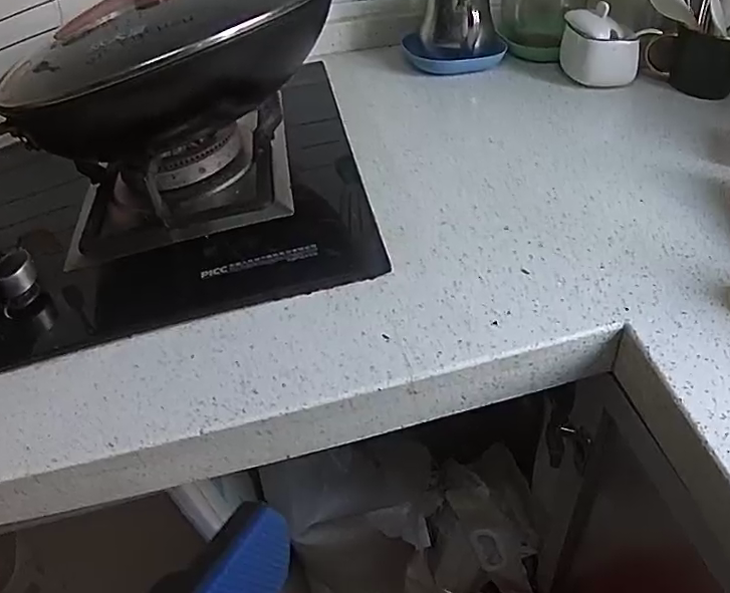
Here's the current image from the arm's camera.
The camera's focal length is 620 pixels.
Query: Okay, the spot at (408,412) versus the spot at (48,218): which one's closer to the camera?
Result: the spot at (408,412)
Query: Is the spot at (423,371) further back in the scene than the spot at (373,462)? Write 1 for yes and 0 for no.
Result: 0
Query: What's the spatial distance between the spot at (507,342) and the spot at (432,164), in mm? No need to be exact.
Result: 212 millimetres
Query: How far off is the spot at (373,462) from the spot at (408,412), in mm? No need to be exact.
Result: 314 millimetres
